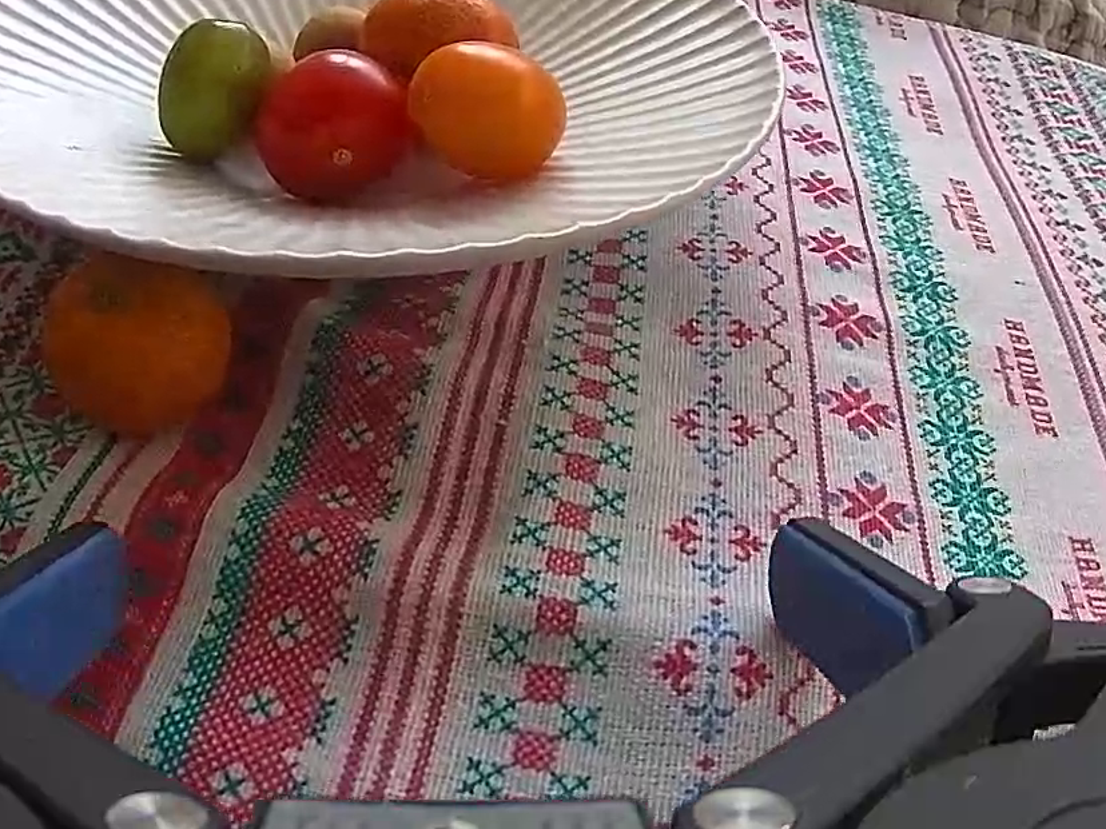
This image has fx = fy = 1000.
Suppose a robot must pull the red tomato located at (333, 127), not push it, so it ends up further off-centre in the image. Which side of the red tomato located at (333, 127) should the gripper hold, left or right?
Left.
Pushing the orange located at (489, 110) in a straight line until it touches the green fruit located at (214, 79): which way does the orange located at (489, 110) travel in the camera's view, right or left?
Left.
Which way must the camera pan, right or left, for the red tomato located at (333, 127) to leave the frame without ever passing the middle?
Right.
